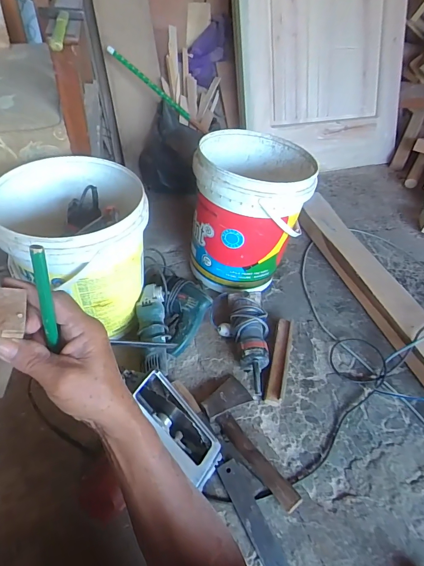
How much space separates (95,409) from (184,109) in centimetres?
124.3

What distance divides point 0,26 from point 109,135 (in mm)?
478

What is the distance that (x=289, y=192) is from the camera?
80.1cm

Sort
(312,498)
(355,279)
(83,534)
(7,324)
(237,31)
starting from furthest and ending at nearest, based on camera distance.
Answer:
(237,31)
(355,279)
(312,498)
(83,534)
(7,324)

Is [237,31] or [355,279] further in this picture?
[237,31]

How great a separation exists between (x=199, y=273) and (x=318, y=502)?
24.84 inches

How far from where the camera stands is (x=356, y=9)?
1.332 metres

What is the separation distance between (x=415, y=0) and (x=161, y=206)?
161.3 centimetres

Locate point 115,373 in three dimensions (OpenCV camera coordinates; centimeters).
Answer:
(-9.0, 8.5, 33.1)

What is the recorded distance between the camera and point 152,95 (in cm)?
134.1

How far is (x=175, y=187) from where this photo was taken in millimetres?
1306

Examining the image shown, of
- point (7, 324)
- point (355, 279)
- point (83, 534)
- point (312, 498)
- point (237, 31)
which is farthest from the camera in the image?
point (237, 31)

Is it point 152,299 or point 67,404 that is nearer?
point 67,404

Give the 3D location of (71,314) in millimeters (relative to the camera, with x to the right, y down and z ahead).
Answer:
(-125, 28, 315)

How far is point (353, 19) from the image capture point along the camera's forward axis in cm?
134.4

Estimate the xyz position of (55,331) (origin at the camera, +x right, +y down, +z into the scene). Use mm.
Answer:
(-143, 44, 323)

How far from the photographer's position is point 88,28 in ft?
4.204

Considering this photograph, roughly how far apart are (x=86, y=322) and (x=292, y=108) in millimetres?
1388

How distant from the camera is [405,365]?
0.921m

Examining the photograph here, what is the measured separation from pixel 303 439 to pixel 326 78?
1.335 metres

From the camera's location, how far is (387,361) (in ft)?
3.006

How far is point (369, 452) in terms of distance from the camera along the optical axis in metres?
0.775
